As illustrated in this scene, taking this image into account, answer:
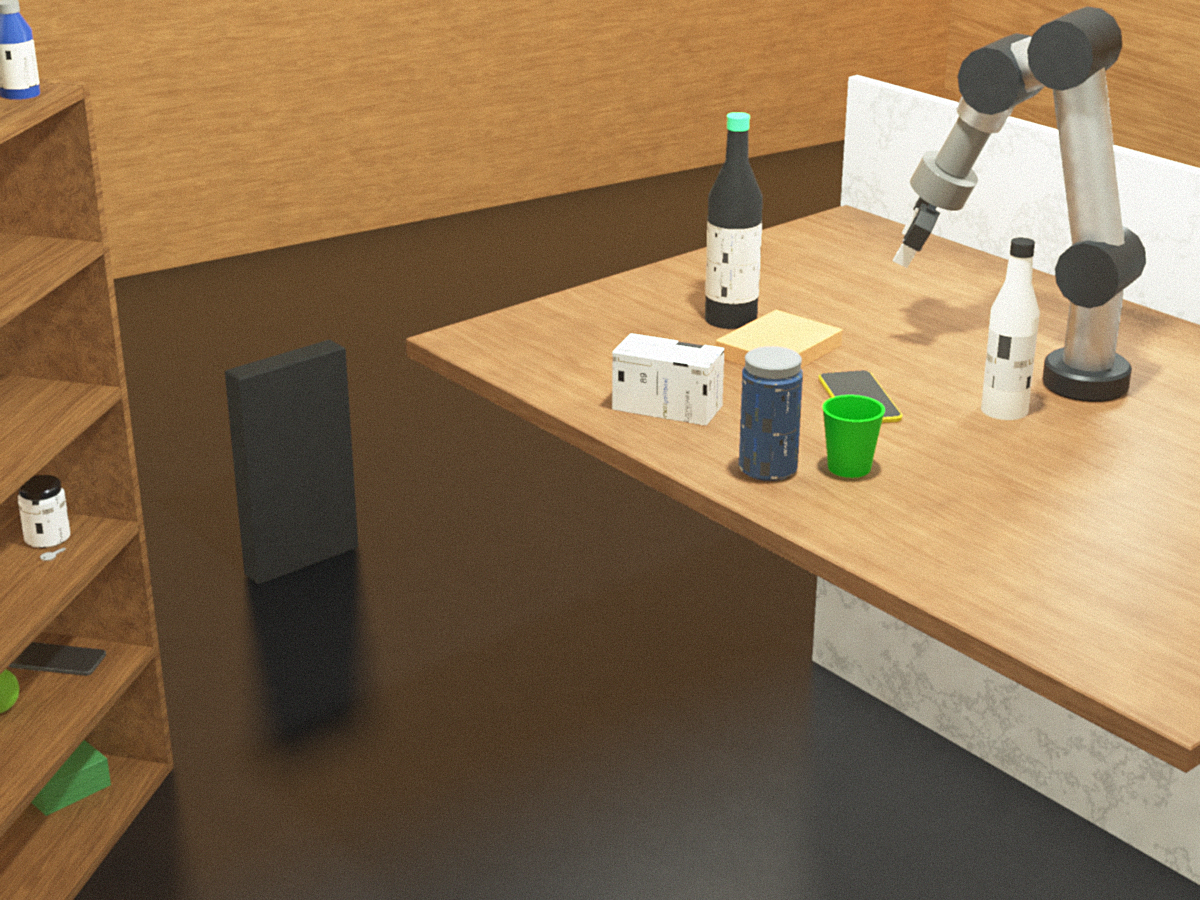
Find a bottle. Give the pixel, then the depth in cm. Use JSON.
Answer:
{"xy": [1012, 338], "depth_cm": 230.6}

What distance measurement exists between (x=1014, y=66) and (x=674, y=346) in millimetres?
552

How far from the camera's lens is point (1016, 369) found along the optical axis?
7.624 feet

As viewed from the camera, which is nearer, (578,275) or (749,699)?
(749,699)

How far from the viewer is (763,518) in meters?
2.118

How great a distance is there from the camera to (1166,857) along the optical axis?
2.982 metres

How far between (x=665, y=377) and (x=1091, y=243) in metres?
0.565

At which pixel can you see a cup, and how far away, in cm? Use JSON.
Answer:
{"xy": [851, 433], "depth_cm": 217.4}

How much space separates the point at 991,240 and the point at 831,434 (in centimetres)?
83.8

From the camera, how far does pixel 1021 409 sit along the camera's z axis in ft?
7.721

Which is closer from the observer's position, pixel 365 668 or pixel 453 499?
pixel 365 668

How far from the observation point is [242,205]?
17.896ft

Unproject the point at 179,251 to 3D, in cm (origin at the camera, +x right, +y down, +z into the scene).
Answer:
(-123.6, -58.3, 540.6)

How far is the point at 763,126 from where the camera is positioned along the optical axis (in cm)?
635.8

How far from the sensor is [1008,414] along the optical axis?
235.2 cm

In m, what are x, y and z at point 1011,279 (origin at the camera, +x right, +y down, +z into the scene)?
(0.512, -0.212, 2.291)

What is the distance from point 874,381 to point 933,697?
3.400ft

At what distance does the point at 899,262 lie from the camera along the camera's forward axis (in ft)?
8.207

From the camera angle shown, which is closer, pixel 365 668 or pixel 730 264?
pixel 730 264
